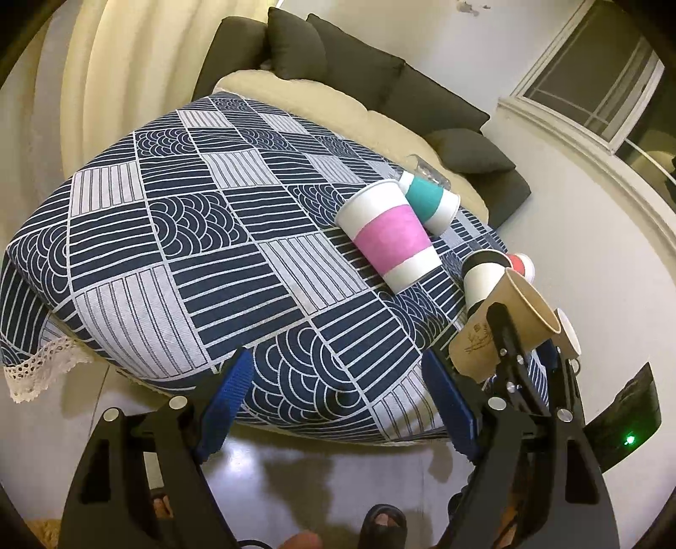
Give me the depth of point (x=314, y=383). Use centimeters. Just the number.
15.6
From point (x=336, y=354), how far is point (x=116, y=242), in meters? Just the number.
0.180
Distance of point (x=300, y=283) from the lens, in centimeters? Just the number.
19.8
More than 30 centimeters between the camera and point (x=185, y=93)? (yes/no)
yes
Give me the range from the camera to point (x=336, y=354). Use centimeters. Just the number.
17.4
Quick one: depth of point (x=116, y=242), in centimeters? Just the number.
13.5
